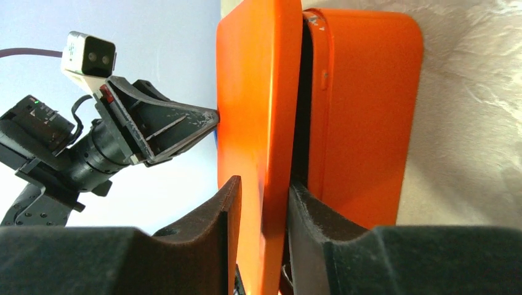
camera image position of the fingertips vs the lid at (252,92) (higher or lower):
lower
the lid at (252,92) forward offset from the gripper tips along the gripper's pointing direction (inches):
1.1
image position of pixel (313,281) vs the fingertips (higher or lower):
lower
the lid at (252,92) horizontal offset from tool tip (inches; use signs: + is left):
0.2
